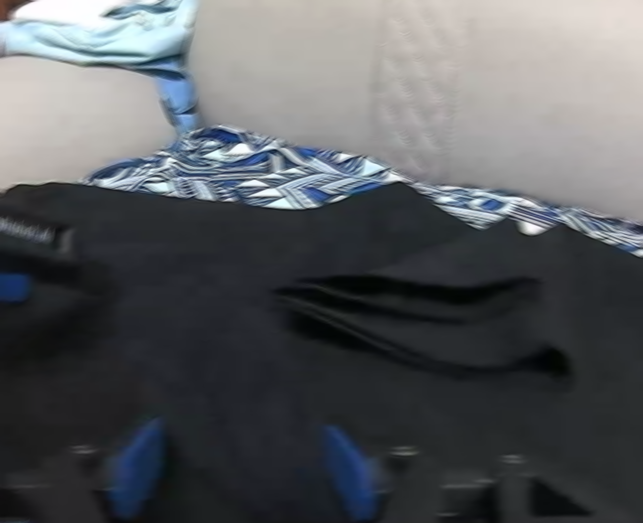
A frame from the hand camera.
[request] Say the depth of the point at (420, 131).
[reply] 49.4 cm.
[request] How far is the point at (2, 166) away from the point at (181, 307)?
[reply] 38.6 cm.
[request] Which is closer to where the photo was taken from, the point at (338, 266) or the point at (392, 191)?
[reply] The point at (338, 266).
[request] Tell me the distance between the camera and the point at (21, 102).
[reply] 49.5 cm.
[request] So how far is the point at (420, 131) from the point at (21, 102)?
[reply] 44.8 cm.
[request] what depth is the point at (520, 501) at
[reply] 7.6 cm.
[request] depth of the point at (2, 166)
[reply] 44.6 cm.
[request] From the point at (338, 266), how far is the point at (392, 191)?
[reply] 9.7 cm.
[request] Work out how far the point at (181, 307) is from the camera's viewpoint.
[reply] 20.3 cm.
